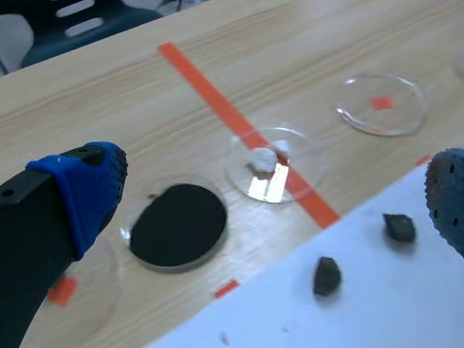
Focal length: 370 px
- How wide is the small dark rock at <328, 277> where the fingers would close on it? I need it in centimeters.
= 1.8
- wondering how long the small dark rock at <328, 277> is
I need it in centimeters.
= 2.7
